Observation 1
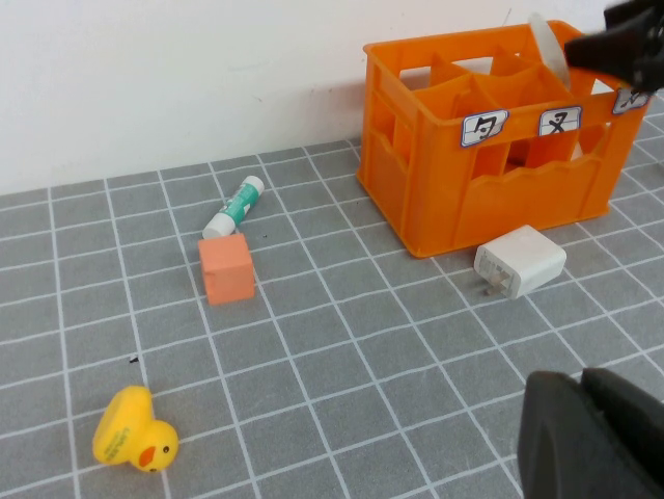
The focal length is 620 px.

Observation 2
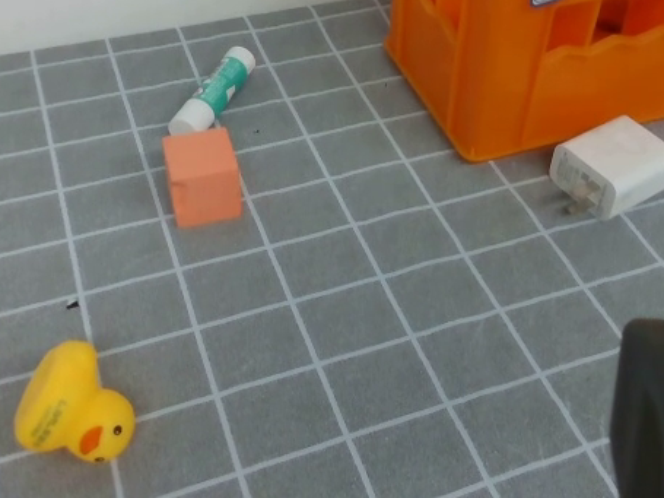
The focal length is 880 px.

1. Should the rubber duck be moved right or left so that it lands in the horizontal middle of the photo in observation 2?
Right
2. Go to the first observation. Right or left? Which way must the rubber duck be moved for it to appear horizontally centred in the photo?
Right
